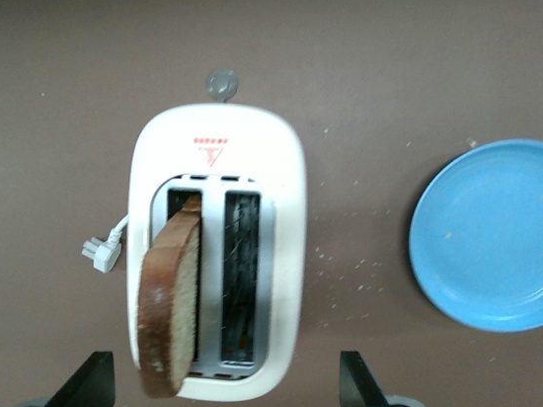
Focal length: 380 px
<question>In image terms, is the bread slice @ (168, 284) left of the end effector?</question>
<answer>yes</answer>
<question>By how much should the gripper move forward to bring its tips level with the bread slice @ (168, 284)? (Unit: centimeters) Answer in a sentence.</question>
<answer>Depth-wise, along the approach, the bread slice @ (168, 284) lies in front of the fingers by 4.5 centimeters.</answer>
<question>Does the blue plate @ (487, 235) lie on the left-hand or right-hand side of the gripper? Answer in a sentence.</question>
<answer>To center on the blue plate @ (487, 235), the arm must translate right.</answer>
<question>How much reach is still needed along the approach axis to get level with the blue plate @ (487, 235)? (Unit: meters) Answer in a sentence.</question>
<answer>The blue plate @ (487, 235) lies ahead of the gripper tips, along the gripper axis, by 0.245 meters.</answer>
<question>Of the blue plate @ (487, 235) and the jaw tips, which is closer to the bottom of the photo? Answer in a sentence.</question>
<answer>The jaw tips are nearer the bottom of the photo than the blue plate @ (487, 235).</answer>
